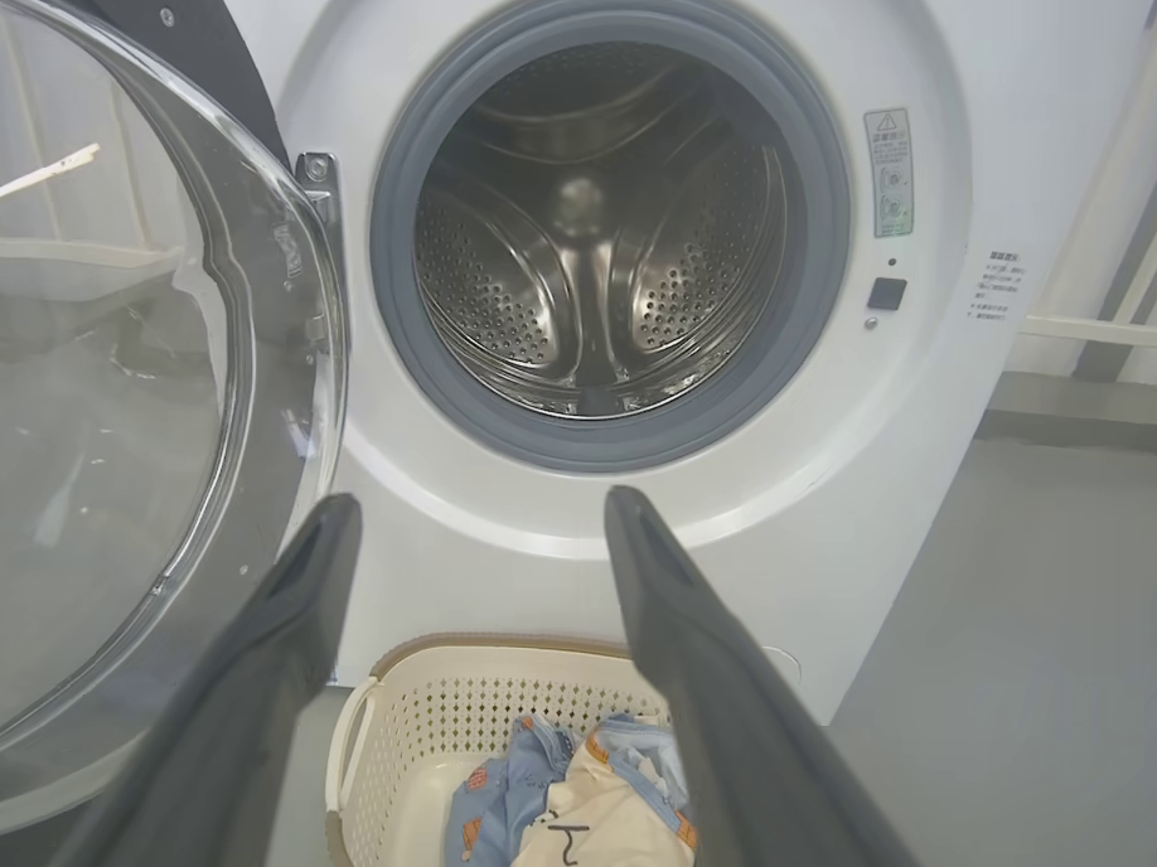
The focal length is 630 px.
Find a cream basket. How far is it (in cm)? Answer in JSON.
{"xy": [425, 741], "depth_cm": 55.3}
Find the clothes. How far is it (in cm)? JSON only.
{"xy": [576, 803], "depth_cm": 45.4}
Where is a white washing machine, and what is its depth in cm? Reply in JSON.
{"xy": [903, 488], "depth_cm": 47.0}
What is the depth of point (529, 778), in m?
0.50
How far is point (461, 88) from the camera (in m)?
0.38
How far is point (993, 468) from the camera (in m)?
1.09
